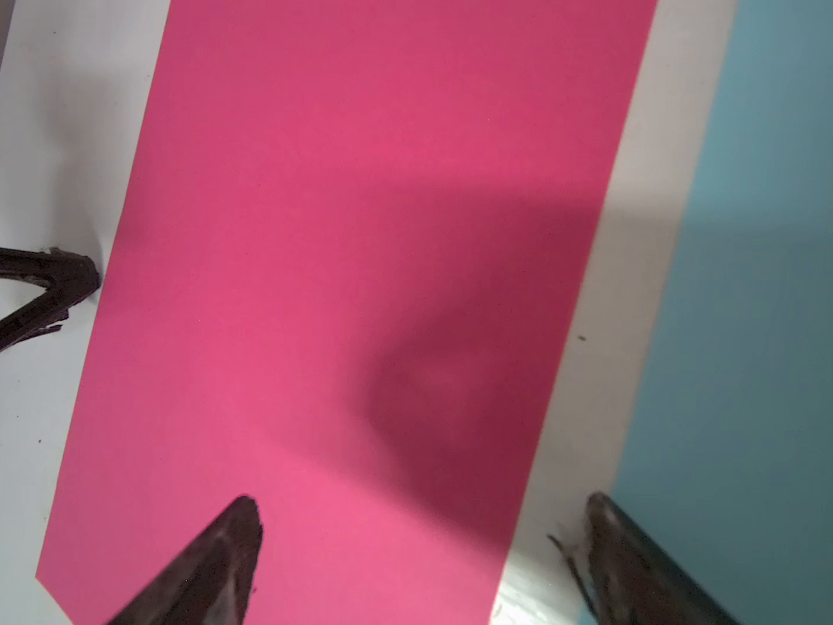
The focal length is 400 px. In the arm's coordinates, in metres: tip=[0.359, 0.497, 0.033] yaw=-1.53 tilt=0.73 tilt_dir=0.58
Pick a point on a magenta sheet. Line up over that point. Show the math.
Magenta sheet: at (340, 187)
Where the gripper would land: (461, 494)
Gap right in the image: about -0.043 m
Gap up in the image: about 0.090 m
Image right, in the arm's axes = (cos(yaw), sin(yaw)) = (cos(-1.53), sin(-1.53)) = (0.041, -0.999)
Image up, in the arm's axes = (-sin(yaw), cos(yaw)) = (0.999, 0.041)
Move = gap right * image right + gap up * image up = -0.043 * (0.041, -0.999) + 0.090 * (0.999, 0.041) = (0.088, 0.047) m
Target = tip + move = (0.359, 0.497) + (0.088, 0.047) = (0.447, 0.544) m
Length of the move = sqrt(0.088^2 + 0.047^2) = 0.100 m
Lined up before moving (within 0.02 m)? 0.100 >= 0.02, so no
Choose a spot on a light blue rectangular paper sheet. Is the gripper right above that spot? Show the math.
Light blue rectangular paper sheet: at (825, 249)
Where the gripper would land: (461, 494)
Gap right in the image: about 0.081 m
Gap up in the image: about 0.057 m
Image right, in the arm's axes = (cos(yaw), sin(yaw)) = (cos(-1.53), sin(-1.53)) = (0.041, -0.999)
Image up, in the arm's axes = (-sin(yaw), cos(yaw)) = (0.999, 0.041)
Move = gap right * image right + gap up * image up = 0.081 * (0.041, -0.999) + 0.057 * (0.999, 0.041) = (0.060, -0.079) m
Target = tip + move = (0.359, 0.497) + (0.060, -0.079) = (0.419, 0.418) m
Length of the move = sqrt(0.060^2 + (-0.079)^2) = 0.099 m
Lined up (within 0.02 m)? 0.099 >= 0.02, so no
